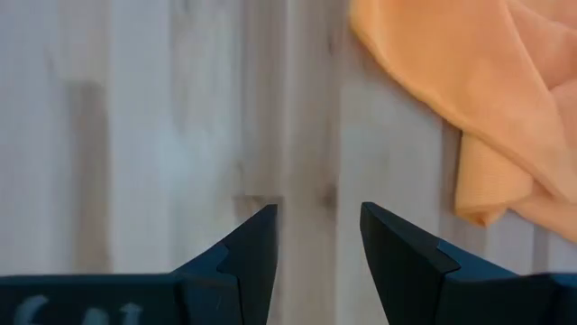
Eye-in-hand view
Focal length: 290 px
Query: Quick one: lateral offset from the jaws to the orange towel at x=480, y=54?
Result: Right 134mm.
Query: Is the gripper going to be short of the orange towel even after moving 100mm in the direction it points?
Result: Yes.
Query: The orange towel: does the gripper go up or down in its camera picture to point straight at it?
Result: Up.
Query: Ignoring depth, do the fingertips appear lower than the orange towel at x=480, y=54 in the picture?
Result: Yes.
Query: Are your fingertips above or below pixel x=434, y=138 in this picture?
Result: Below.
